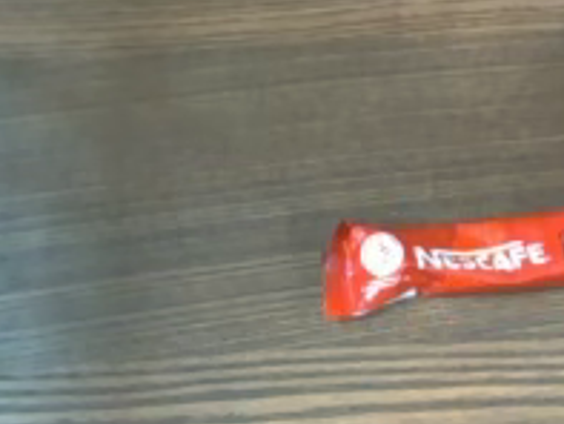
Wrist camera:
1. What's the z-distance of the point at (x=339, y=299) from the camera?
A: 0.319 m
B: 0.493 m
A
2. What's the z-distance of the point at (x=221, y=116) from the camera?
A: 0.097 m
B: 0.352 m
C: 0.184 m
B
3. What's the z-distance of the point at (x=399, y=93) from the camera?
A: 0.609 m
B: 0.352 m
B
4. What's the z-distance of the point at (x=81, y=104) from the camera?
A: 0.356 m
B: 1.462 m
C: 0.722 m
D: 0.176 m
A
